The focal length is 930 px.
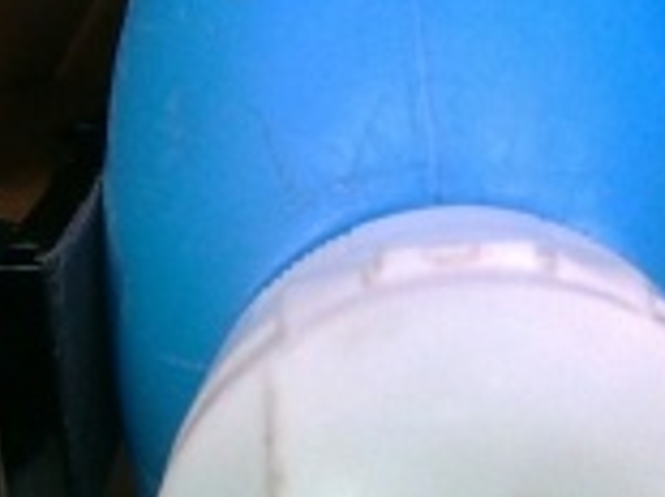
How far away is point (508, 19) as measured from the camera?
0.08 metres

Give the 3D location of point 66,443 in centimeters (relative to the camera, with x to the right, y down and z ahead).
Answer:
(-2.3, 1.7, 8.3)

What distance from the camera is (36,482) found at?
0.08 m

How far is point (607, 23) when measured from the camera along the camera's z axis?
7.7 centimetres

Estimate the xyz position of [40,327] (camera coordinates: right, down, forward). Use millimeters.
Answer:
(-25, 7, 79)

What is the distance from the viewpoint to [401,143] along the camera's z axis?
7.4 centimetres

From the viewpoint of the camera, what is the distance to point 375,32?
7.6 cm

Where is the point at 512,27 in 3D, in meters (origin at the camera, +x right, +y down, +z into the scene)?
(0.015, -0.018, 0.076)

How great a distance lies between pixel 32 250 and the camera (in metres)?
0.08

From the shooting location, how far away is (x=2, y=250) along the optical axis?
0.261ft

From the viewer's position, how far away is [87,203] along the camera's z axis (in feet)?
0.29

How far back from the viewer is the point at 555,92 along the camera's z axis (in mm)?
75
